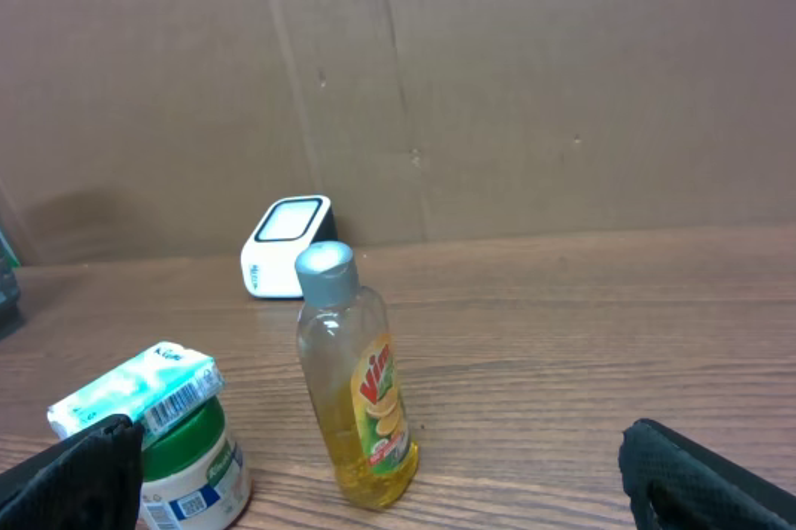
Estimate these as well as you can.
> how far ahead of the gripper tips is the bottle at (x=345, y=352) along its axis
Answer in centimeters. Roughly is fine. Format: JSON
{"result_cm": 14}
> How close are the fingertips to the barcode label at (x=156, y=515), distance-wise in centimeters? Roughly is fine. Format: JSON
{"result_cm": 25}
> Left or right of the claw is the bottle at (x=345, y=352)? Format: JSON
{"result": "left"}
